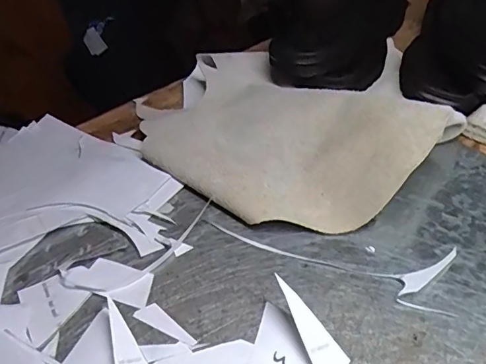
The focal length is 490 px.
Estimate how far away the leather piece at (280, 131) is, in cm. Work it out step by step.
Edge pixels: (140, 151), (465, 127)
Real span ≈ 34.4 cm
Span in the image = √((465 − 140)² + (151 − 127)²) = 326 px
Depth = focal length × real span / span in the image = 490 × 34.4 / 326 = 51.7 cm
